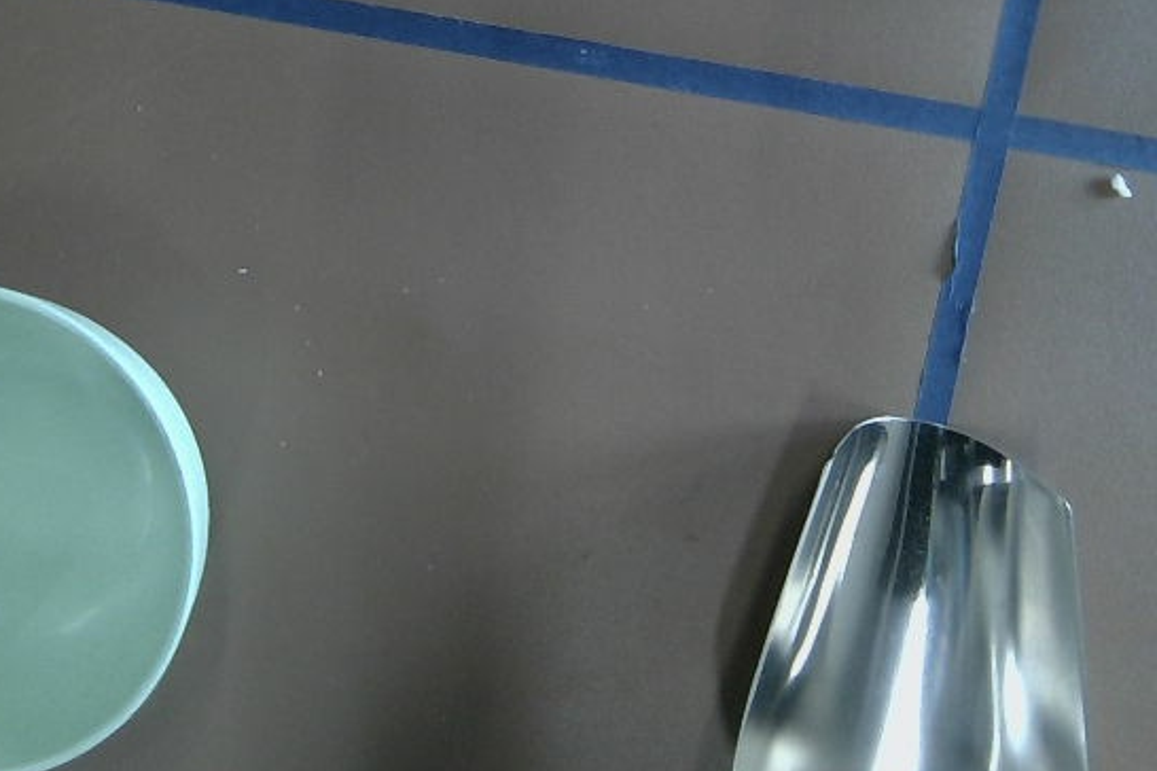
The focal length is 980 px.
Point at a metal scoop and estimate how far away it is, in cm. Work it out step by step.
Position in the image: (918, 670)
Edge pixels: (778, 604), (1077, 604)
Apparent size = 1077 − 778 = 299 px
True size ≈ 8.6 cm
Distance from the camera = focal length × true size / apparent size = 980 × 8.6 / 299 = 28.2 cm
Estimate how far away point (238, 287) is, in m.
0.308
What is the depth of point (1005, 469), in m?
0.282
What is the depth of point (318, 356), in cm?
30.7
